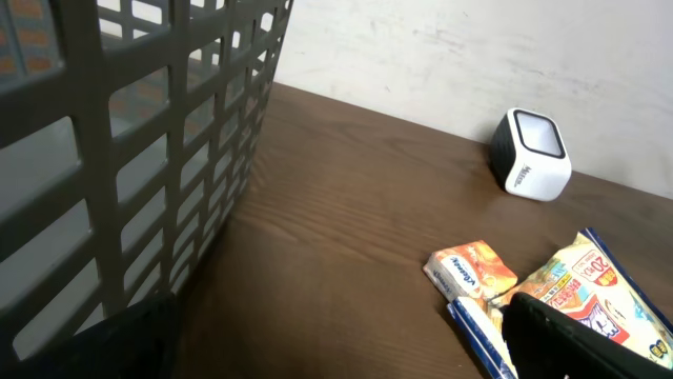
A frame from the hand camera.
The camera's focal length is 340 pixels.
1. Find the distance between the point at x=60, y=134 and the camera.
Approx. 0.305 meters
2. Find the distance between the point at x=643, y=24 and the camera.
Approx. 0.480 meters
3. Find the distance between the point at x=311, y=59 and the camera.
Approx. 0.561 meters
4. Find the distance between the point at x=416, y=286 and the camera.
Approx. 0.315 meters
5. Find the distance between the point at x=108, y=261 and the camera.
Approx. 0.104 meters
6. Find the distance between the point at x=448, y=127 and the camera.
Approx. 0.603 meters
